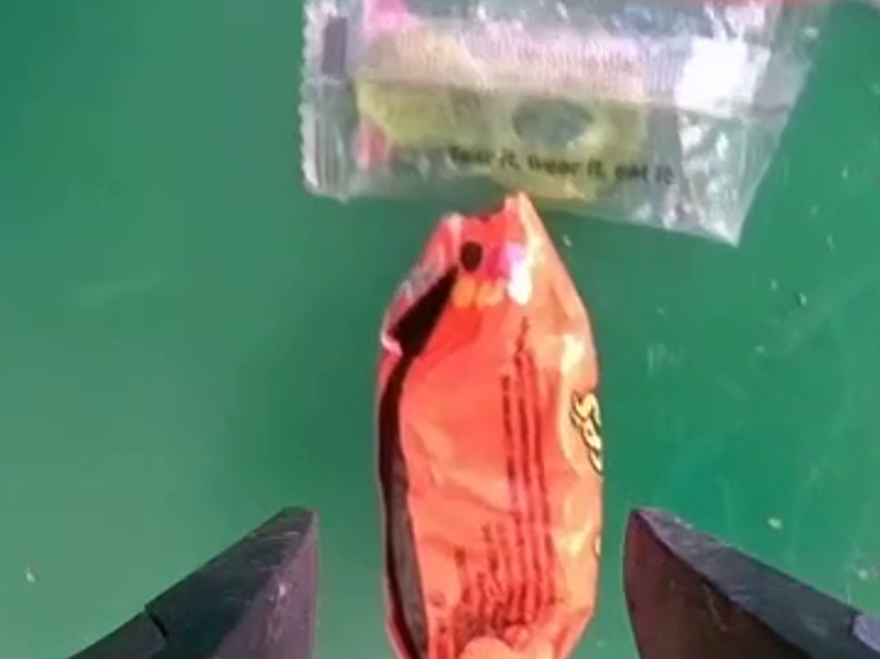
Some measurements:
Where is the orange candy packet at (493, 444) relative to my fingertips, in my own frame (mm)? right by 2 millimetres, up by 10 millimetres and forward by 16 millimetres
